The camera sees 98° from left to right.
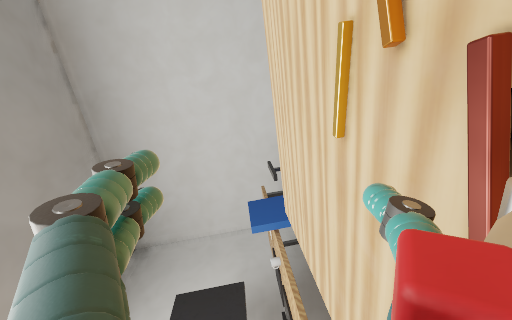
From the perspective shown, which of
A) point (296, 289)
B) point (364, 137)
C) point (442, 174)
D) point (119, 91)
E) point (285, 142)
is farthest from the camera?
point (119, 91)

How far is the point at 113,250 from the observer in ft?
0.200

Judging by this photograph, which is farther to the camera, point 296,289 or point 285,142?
point 296,289

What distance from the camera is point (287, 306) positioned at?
64.89 inches

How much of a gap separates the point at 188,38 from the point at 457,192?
10.896 ft

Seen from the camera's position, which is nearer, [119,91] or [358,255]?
[358,255]

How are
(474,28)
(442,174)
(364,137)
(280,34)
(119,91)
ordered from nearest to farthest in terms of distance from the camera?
(474,28) → (442,174) → (364,137) → (280,34) → (119,91)

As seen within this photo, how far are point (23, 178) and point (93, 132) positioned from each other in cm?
118.0

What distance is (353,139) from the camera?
28.6cm

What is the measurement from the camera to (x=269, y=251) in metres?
3.278

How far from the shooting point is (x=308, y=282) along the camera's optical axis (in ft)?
8.839

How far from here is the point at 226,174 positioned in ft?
11.552

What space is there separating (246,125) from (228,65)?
0.859 meters

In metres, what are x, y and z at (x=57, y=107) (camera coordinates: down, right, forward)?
(-0.623, -2.355, 2.625)

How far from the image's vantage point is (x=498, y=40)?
0.110m

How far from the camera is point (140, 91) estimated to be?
9.895 ft

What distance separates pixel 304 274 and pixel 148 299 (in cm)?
199.4

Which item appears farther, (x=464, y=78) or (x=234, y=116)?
(x=234, y=116)

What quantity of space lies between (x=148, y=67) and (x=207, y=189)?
1927 mm

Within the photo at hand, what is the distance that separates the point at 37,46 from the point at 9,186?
162.8cm

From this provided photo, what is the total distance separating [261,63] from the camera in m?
3.064

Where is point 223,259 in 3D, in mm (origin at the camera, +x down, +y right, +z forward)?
(1464, -478, 3256)

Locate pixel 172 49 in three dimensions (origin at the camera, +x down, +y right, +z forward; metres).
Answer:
(-1.448, -1.094, 2.899)
